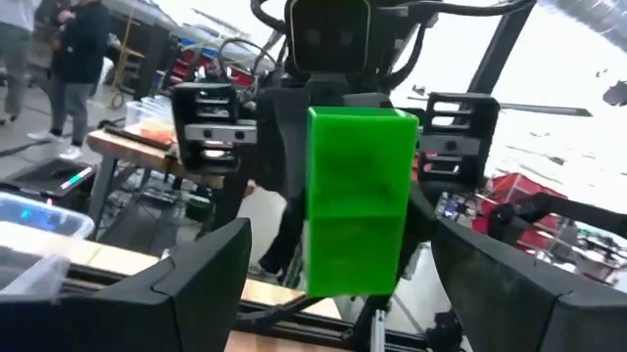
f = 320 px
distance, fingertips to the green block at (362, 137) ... 36 millimeters
